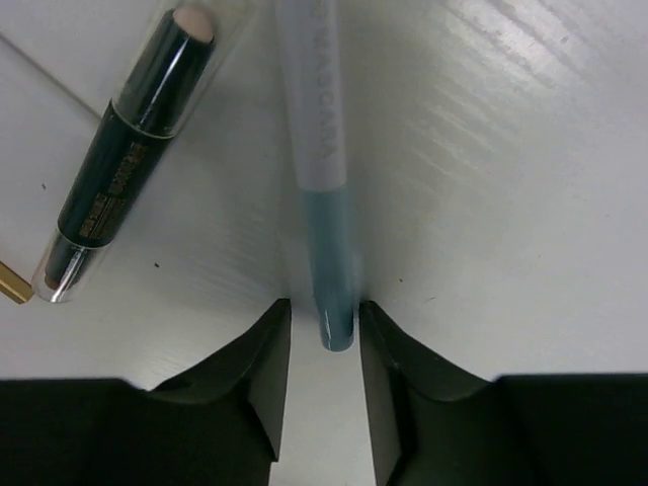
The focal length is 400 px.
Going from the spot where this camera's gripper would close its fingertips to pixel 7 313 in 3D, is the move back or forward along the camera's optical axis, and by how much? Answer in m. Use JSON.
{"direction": "forward", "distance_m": 0.020}

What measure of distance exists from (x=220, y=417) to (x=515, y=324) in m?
0.125

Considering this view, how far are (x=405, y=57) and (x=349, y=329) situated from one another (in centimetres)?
9.2

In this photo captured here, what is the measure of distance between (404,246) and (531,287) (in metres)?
0.047

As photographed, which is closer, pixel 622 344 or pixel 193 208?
pixel 193 208

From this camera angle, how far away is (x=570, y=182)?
10.9cm

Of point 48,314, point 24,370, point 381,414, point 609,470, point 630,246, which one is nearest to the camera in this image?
point 609,470

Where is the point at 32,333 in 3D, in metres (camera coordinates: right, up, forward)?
(-0.134, -0.038, 0.176)

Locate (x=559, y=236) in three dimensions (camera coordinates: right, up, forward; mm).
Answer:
(70, 4, 121)

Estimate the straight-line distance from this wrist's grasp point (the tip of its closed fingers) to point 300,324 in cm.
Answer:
1.5

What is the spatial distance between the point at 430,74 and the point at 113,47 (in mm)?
78

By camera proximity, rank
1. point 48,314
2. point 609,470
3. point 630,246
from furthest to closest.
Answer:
point 48,314 → point 630,246 → point 609,470

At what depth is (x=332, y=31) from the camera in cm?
8.7

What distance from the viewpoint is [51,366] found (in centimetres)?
19.2

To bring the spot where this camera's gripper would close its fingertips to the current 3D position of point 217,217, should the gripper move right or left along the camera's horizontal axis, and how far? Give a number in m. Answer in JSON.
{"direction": "left", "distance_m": 0.034}

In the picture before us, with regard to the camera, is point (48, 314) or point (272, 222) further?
point (48, 314)

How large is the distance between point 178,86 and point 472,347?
136 millimetres

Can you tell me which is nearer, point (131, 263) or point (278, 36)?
point (278, 36)

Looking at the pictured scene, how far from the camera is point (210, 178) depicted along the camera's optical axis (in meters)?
0.118

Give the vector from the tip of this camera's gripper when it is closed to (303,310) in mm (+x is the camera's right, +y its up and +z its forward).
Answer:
(-8, -2, 3)

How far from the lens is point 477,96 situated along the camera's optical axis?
0.097 meters

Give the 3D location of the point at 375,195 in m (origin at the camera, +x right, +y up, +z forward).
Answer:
(0.013, 0.015, 0.117)

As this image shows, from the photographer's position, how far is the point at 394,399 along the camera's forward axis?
72 mm

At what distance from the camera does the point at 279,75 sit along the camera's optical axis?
0.098 meters

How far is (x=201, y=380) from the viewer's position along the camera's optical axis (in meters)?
0.075

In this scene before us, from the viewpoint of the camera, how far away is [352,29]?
0.296 feet
